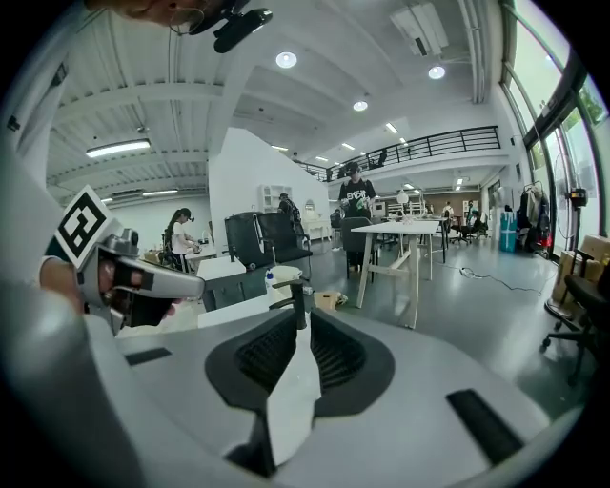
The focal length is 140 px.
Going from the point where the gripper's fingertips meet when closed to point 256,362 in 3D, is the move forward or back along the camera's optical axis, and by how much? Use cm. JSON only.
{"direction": "back", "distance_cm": 3.9}

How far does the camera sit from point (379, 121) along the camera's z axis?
4.385 meters

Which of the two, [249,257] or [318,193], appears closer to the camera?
[249,257]

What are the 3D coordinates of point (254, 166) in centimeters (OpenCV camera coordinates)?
(-129.5, -192.6, 339.0)

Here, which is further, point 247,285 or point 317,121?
point 317,121

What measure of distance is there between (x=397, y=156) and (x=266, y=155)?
4892mm

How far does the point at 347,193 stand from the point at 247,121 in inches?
248.16

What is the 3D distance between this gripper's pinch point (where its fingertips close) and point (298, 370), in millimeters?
350

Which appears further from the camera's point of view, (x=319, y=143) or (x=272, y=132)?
(x=319, y=143)

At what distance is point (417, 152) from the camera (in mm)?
4082

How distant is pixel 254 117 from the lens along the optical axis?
4902mm

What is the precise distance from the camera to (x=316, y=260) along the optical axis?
2887 millimetres

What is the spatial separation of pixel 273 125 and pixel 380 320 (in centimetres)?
798.8

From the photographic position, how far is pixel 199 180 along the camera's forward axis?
380.6 centimetres

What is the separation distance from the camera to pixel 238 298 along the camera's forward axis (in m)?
1.351

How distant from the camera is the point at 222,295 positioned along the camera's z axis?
1.410 m

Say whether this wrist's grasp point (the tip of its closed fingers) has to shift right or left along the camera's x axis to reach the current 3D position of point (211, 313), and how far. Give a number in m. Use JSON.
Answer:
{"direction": "left", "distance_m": 0.413}

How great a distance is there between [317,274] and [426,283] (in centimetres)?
149.1

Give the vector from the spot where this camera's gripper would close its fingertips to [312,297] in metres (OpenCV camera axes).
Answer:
(0.094, 0.555, 1.354)

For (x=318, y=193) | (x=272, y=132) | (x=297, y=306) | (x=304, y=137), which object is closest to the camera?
(x=297, y=306)

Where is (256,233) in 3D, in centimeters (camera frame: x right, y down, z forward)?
(-86.1, -11.8, 256.0)

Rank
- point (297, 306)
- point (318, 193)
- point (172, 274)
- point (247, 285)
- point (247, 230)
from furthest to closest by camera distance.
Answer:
point (318, 193) → point (247, 230) → point (247, 285) → point (297, 306) → point (172, 274)

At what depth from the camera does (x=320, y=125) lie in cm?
597.4

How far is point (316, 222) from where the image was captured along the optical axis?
492.2 cm

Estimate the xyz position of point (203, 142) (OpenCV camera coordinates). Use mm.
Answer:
(-1989, -1943, 2179)

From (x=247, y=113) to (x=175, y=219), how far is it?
5.753 metres

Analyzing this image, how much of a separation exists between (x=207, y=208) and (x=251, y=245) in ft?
11.118
